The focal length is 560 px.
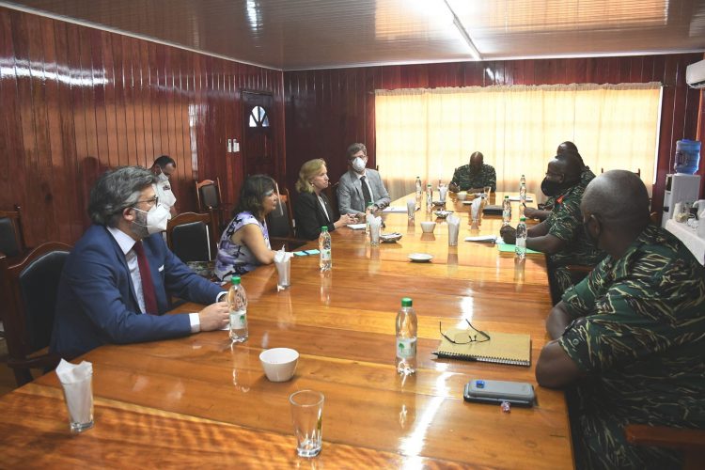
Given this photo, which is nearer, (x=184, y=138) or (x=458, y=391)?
(x=458, y=391)

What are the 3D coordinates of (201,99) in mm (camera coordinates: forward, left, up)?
(6789, 1818, 1637)

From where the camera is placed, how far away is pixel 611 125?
24.8 ft

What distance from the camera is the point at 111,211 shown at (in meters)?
2.03

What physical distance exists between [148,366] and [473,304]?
1.19 meters

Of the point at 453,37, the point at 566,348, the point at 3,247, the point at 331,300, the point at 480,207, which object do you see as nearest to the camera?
the point at 566,348

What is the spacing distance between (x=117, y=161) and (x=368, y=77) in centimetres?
420

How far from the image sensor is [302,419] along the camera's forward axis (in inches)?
44.9

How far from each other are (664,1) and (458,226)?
2.74 metres

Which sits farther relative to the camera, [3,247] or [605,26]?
[605,26]

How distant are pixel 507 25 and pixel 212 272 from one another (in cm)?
376

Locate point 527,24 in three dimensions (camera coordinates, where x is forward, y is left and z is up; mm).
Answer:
(5340, -1662, 1991)

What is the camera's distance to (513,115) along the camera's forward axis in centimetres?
789

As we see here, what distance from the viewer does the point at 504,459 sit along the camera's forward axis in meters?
1.14

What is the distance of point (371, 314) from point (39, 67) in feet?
13.2

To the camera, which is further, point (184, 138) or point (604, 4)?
point (184, 138)

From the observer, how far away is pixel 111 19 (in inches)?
192

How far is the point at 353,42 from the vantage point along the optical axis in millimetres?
6312

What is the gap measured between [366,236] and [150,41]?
12.0 feet

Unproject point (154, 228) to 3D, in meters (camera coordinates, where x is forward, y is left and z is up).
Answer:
(2.07, 0.73, 0.02)

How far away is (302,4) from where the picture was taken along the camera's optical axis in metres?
4.38

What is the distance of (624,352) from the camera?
1.38 metres

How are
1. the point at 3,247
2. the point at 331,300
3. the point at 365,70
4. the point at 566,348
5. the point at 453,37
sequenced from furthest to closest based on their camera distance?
the point at 365,70, the point at 453,37, the point at 3,247, the point at 331,300, the point at 566,348
